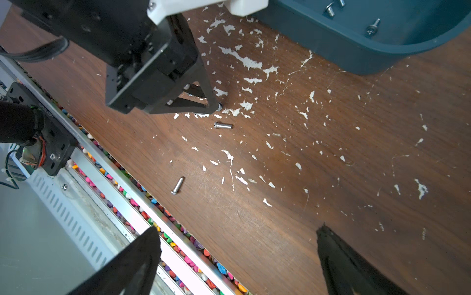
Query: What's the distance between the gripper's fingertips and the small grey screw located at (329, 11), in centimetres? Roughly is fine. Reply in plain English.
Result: The separation between the fingertips and the small grey screw located at (329, 11) measures 24cm.
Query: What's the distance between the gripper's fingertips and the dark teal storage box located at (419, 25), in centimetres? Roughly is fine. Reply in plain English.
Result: The separation between the fingertips and the dark teal storage box measures 26cm.
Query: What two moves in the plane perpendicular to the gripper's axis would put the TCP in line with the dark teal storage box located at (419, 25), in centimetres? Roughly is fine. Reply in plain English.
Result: The sideways and vertical offset from the gripper's axis to the dark teal storage box located at (419, 25) is 19cm right and 11cm up.
